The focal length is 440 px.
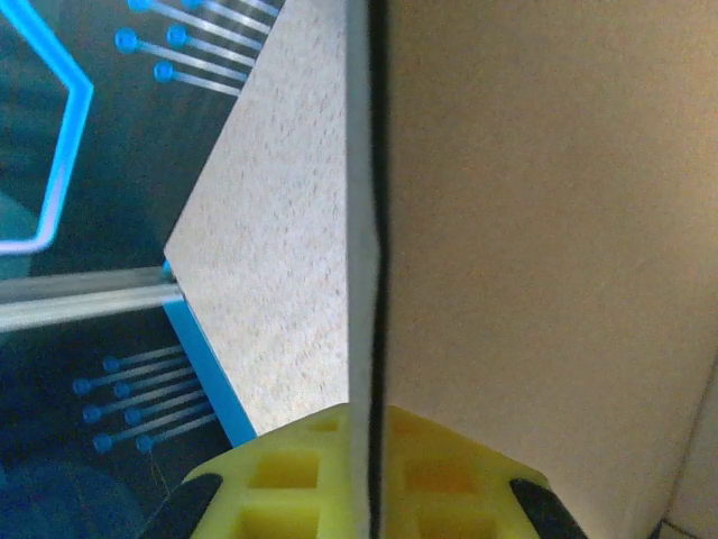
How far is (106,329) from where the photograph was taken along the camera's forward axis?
1.874ft

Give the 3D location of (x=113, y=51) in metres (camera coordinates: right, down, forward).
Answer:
(-0.212, -0.188, 0.374)

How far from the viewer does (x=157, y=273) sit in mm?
632

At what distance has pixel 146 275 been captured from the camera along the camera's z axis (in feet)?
2.037

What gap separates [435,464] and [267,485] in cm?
2.6

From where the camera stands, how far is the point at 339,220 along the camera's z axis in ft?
1.322

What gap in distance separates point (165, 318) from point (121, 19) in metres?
0.402

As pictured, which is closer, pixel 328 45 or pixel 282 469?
pixel 282 469

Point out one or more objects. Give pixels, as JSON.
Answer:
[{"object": "thin upright cardboard panel", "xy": [539, 224]}]

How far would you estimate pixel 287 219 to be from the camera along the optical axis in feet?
1.459

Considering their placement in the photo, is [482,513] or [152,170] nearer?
[482,513]

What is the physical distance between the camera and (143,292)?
61.0 centimetres

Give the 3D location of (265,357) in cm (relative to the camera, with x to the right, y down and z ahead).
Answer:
(-10.5, 9.9, 48.9)

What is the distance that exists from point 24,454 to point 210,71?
42.8cm

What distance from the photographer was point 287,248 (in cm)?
44.9

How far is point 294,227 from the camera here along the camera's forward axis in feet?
1.443

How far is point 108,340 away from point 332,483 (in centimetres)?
59.9

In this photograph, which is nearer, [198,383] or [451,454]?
[451,454]
